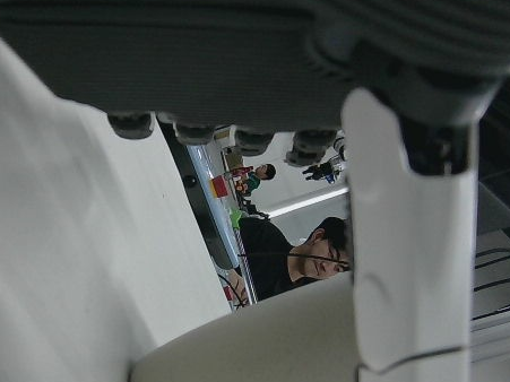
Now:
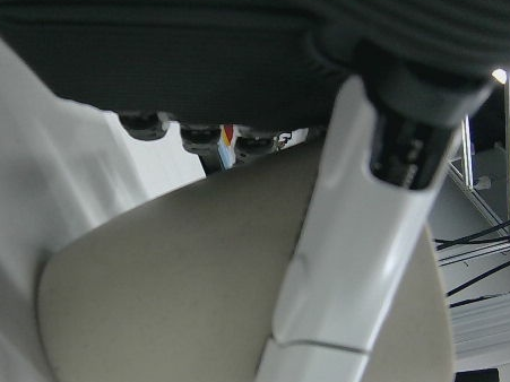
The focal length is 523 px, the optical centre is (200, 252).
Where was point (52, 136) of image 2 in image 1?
[122, 262]
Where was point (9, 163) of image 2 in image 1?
[109, 301]
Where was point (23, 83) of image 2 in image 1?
[105, 228]
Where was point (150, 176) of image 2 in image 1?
[171, 257]
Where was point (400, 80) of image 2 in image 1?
on the gripper
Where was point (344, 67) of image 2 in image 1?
on the gripper
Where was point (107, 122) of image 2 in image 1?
[144, 226]
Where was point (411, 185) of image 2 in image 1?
moved
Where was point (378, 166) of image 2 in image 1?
on the gripper
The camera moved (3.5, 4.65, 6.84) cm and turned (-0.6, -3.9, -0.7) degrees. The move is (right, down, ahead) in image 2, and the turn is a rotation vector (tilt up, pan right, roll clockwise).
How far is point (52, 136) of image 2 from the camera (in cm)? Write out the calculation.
Same point in image 1: (122, 262)
Lens distortion: small
Without the rotation = (122, 262) rotated by (0.6, 3.9, 0.7) degrees = (158, 256)
Shift in y = 256 - 136 = 120 px
Pixels from centre = 256 - 252 = 4 px
Depth = (focal length × move down - pixels from centre × move ahead) / shift = (523 × 4.65 - 4 × 6.84) / 120 = (2431.95 - 27.36) / 120 = 2404.59 / 120 = 20.0 cm
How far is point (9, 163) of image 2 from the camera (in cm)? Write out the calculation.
Same point in image 1: (109, 301)
Lens distortion: small
Without the rotation = (109, 301) rotated by (0.6, 3.9, 0.7) degrees = (145, 294)
Shift in x = 145 - 9 = 136 px
Pixels from centre = 145 - 200 = -55 px
Depth = (focal length × move right - pixels from centre × move ahead) / shift = (523 × 3.5 - (-55) × 6.84) / 136 = (1830.5 - (-376.2)) / 136 = 2206.7 / 136 = 16.2 cm
